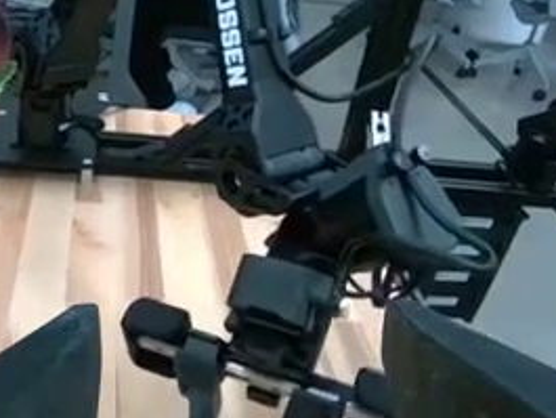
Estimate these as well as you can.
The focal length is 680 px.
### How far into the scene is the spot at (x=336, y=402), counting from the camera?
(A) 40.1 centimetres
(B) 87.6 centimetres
A

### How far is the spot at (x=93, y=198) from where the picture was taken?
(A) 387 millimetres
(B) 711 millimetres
B

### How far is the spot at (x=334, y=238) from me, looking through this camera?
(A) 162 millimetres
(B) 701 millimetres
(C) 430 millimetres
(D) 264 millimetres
C

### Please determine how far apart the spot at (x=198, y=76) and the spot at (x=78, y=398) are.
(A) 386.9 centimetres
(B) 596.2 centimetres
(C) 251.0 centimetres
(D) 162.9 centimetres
C

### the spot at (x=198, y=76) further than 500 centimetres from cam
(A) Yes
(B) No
B

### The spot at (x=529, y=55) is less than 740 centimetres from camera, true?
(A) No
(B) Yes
B

